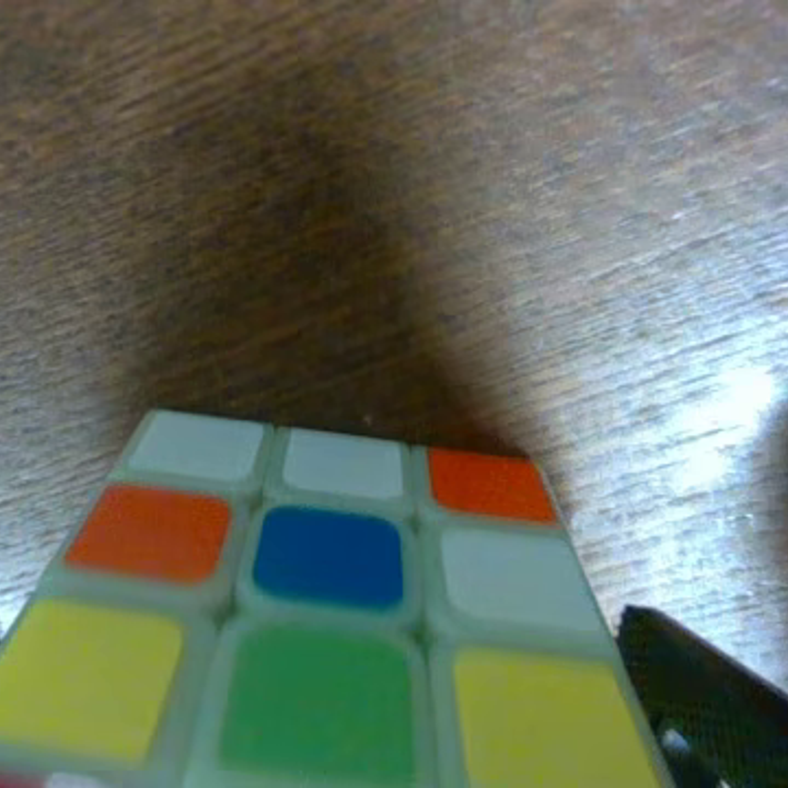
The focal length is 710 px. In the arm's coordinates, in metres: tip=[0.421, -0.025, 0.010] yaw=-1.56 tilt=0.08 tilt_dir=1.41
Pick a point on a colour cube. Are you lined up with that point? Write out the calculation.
Colour cube: pixel (309, 620)
Spot straight below the gripper: (300, 565)
Offset right in the picture ≈ 0.003 m
Offset up in the picture ≈ 0.021 m, ignoring height (the point only appears below the landing spot because of the viewpoint)
Picture right, in the arm's axes = (cos(yaw), sin(yaw)) = (cos(-1.56), sin(-1.56)) = (0.011, -1.000)
Picture up, in the arm's axes = (-sin(yaw), cos(yaw)) = (1.000, 0.011)
Move = offset right * picture right + offset up * picture up = 0.003 * (0.011, -1.000) + 0.021 * (1.000, 0.011) = (0.021, -0.003) m
New position = tip + move = (0.421, -0.025) + (0.021, -0.003) = (0.442, -0.028) m
Length of the move = sqrt(0.021^2 + (-0.003)^2) = 0.021 m
Lined up (within 0.02 m)? 0.021 >= 0.02, so no
